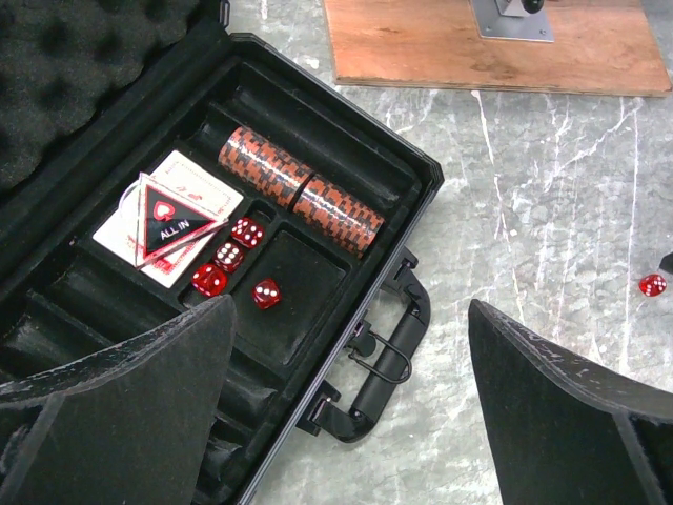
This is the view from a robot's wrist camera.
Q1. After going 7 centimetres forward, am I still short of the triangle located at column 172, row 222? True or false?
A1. True

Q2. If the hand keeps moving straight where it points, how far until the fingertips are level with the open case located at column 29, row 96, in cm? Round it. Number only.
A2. 17

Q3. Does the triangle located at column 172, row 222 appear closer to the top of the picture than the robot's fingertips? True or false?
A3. True

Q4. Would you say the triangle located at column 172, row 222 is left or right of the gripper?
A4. left

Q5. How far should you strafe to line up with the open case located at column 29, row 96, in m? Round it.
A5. 0.21 to the left

